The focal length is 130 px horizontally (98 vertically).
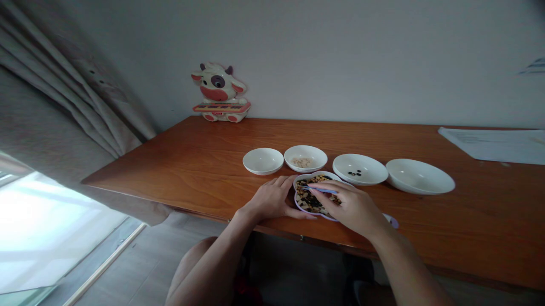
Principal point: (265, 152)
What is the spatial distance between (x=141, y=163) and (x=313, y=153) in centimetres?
63.4

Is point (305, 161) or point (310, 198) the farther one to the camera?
point (305, 161)

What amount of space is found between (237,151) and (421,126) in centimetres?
73.9

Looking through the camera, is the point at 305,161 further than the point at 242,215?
Yes

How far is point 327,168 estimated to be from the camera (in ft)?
1.33

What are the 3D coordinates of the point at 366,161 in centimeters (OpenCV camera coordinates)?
(27.6, 3.1, 35.9)

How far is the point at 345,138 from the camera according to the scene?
0.51 m

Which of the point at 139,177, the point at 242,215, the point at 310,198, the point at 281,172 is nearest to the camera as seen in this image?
the point at 242,215

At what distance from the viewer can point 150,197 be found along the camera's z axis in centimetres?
37.6

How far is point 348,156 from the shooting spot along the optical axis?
0.36 metres

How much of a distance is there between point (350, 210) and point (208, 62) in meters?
0.77

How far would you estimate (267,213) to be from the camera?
10.59 inches

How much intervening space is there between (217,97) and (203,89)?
0.08m

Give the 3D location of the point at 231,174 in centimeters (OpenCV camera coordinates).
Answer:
(-10.6, 9.2, 41.5)

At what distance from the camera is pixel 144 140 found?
612 mm

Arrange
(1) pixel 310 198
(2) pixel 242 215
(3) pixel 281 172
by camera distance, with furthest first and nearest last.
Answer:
(3) pixel 281 172 > (1) pixel 310 198 > (2) pixel 242 215

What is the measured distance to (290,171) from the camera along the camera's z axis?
1.308 feet

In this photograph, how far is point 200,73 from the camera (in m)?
0.55

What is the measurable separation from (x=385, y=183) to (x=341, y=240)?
0.683 ft

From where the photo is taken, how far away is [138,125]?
0.58 m

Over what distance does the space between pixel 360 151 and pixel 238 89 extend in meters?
0.59

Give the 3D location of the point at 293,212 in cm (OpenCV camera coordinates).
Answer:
(5.9, 16.8, 27.9)

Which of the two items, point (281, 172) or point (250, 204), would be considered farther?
point (281, 172)
